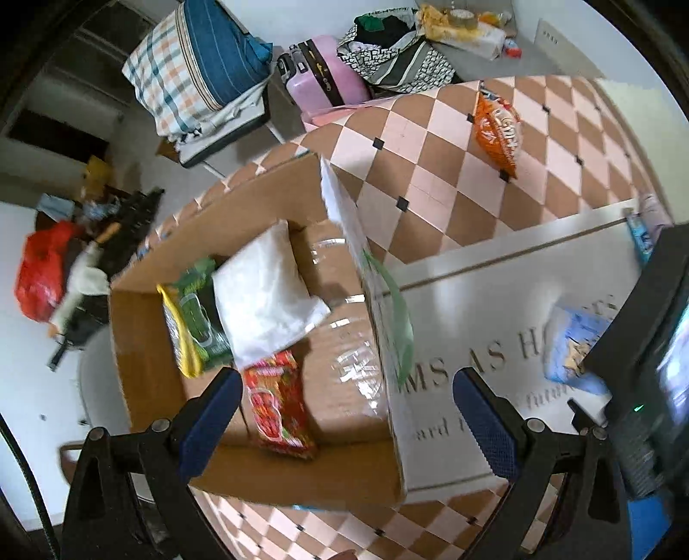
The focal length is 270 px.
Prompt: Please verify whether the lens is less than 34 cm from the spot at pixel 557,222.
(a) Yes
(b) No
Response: a

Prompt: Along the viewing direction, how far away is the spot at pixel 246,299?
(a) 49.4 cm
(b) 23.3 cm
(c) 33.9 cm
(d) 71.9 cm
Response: b

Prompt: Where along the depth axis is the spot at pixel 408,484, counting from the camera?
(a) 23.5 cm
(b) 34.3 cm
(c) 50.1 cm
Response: a

